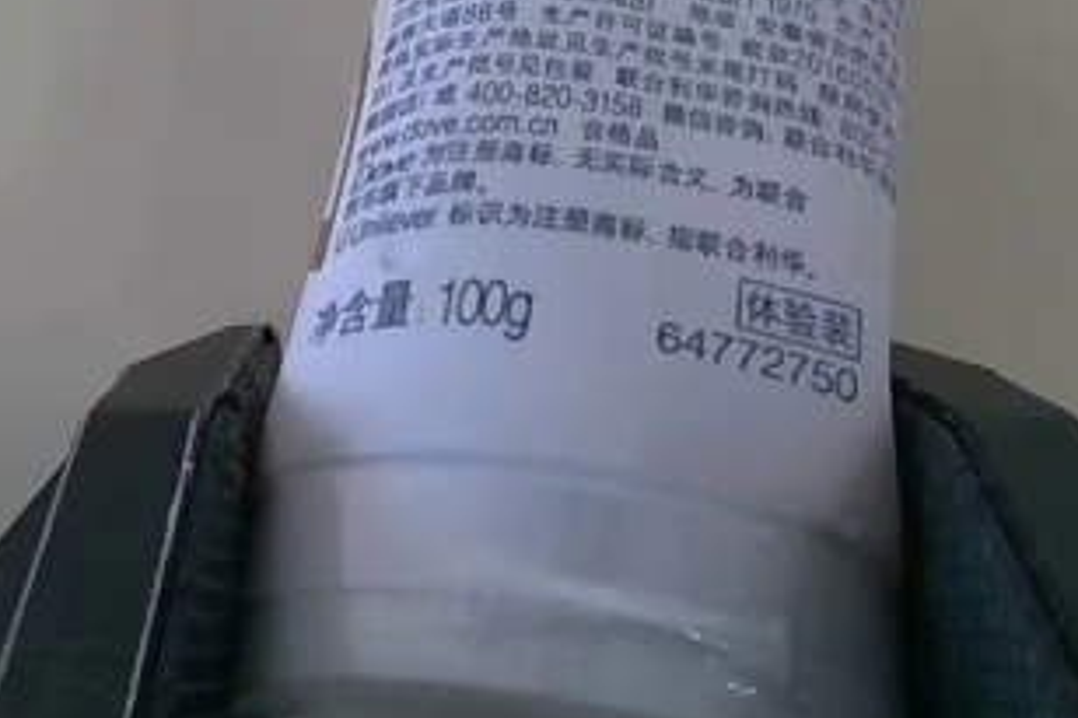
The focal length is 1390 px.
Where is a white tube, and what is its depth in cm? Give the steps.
Position in the image: (649, 68)
Edge pixels: (343, 136), (892, 160)
Apparent size = sqrt((892 - 343)^2 + (160 - 136)^2) = 550 px
Actual size ≈ 3.6 cm
Depth = focal length * actual size / apparent size = 1390 * 3.6 / 550 = 9.1 cm
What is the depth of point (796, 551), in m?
0.072
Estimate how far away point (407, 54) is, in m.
0.093
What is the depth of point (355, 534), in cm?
7.5
